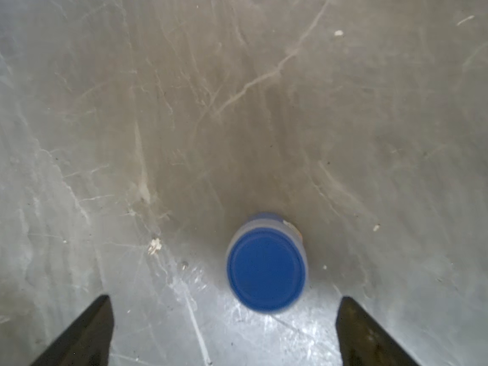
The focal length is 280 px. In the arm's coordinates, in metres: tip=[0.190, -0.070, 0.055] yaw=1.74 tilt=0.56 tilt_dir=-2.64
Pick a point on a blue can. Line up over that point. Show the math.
Blue can: at (266, 262)
Going straight down, the gripper lands at: (230, 286)
Error right in the picture ≈ 0.015 m
Error up in the picture ≈ 0.010 m
Picture right, in the arm's axes = (cos(yaw), sin(yaw)) = (cos(1.74), sin(1.74)) = (-0.168, 0.986)
Picture up, in the arm's axes = (-sin(yaw), cos(yaw)) = (-0.986, -0.168)
Move = error right × picture right + error up × picture up = 0.015 × (-0.168, 0.986) + 0.010 × (-0.986, -0.168) = (-0.012, 0.013) m
Target = tip + move = (0.190, -0.070) + (-0.012, 0.013) = (0.178, -0.057) m
Length of the move = √((-0.012)² + 0.013²) = 0.018 m
Lined up before moving (within 0.02 m)? 0.018 < 0.02, so yes
